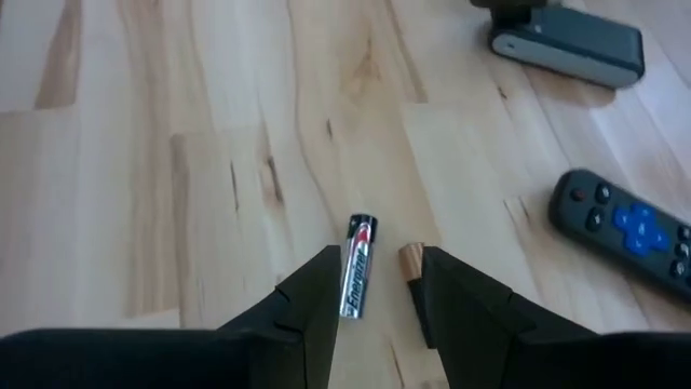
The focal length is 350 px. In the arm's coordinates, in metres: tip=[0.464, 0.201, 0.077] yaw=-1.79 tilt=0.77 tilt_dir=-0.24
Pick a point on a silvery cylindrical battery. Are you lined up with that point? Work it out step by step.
Silvery cylindrical battery: pixel (363, 222)
Where the gripper would land if it went straight down: (369, 289)
Offset right in the image ~ -0.002 m
Offset up in the image ~ 0.032 m
Image right, in the arm's axes = (cos(yaw), sin(yaw)) = (cos(-1.79), sin(-1.79)) = (-0.217, -0.976)
Image up, in the arm's axes = (-sin(yaw), cos(yaw)) = (0.976, -0.217)
Move = offset right * image right + offset up * image up = -0.002 * (-0.217, -0.976) + 0.032 * (0.976, -0.217) = (0.032, -0.005) m
Goal = tip + move = (0.464, 0.201) + (0.032, -0.005) = (0.496, 0.196) m
Distance to move = sqrt(0.032**2 + (-0.005)**2) = 0.032 m
Lined up (within 0.02 m)? 0.032 >= 0.02, so no
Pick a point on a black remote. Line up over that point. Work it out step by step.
Black remote: pixel (600, 215)
Where the gripper would land if it went straight down: (369, 289)
Offset right in the image ~ 0.121 m
Offset up in the image ~ 0.037 m
Image right, in the arm's axes = (cos(yaw), sin(yaw)) = (cos(-1.79), sin(-1.79)) = (-0.217, -0.976)
Image up, in the arm's axes = (-sin(yaw), cos(yaw)) = (0.976, -0.217)
Move = offset right * image right + offset up * image up = 0.121 * (-0.217, -0.976) + 0.037 * (0.976, -0.217) = (0.010, -0.126) m
Goal = tip + move = (0.464, 0.201) + (0.010, -0.126) = (0.474, 0.075) m
Distance to move = sqrt(0.010**2 + (-0.126)**2) = 0.126 m
Lined up to begin with (within 0.02 m)? 0.126 >= 0.02, so no
